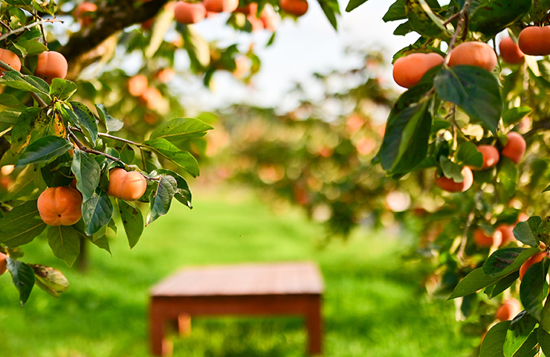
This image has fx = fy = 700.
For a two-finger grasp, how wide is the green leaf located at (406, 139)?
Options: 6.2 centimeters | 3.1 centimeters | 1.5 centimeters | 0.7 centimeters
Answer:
6.2 centimeters
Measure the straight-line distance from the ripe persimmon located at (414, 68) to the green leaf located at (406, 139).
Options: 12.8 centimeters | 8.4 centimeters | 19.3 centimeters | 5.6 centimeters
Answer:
12.8 centimeters
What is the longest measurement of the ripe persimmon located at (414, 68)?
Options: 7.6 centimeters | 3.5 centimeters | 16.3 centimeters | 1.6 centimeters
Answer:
7.6 centimeters
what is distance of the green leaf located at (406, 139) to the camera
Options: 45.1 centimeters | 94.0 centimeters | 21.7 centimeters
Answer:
94.0 centimeters
